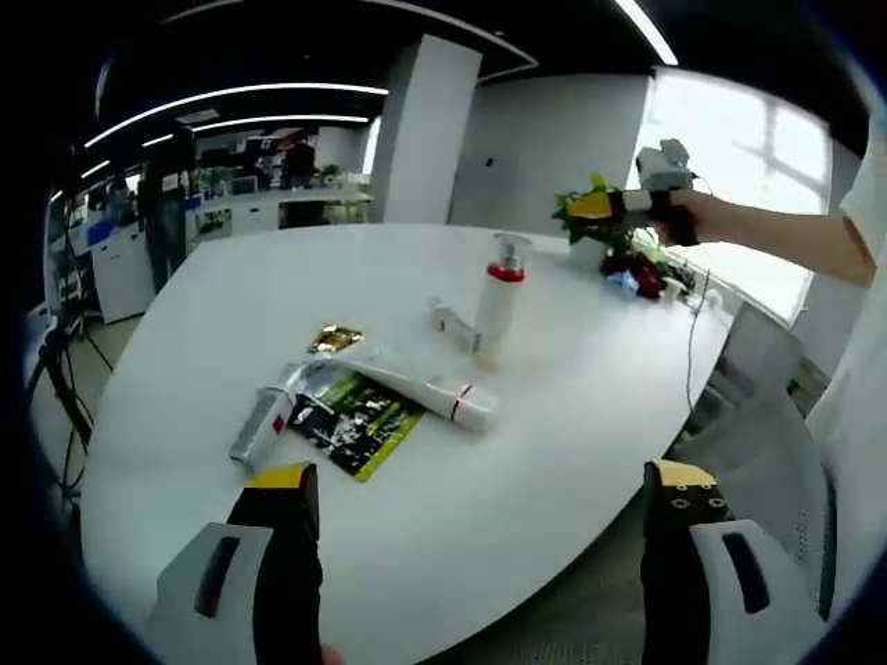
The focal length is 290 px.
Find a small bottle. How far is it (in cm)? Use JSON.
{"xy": [506, 276], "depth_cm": 32.0}
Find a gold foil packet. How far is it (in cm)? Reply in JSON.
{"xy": [334, 338], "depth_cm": 36.2}
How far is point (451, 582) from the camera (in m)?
0.149
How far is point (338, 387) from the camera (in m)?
0.287
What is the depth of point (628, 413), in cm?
34.4
